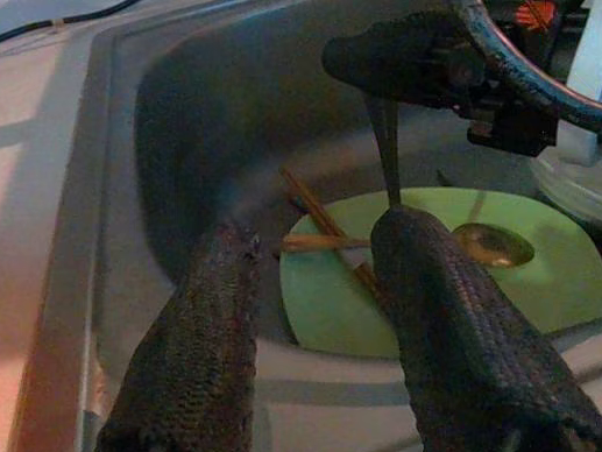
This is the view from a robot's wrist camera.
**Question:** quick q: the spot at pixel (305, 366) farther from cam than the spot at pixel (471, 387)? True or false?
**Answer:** True.

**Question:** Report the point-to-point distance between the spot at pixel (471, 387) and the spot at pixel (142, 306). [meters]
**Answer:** About 0.125m.

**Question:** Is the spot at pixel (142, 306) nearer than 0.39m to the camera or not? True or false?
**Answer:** True.

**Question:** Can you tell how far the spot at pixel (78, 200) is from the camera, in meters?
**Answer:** About 0.215m.

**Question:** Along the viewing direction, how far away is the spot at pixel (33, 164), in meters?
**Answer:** About 0.253m.

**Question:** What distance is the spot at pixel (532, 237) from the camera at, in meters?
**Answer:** About 0.377m.

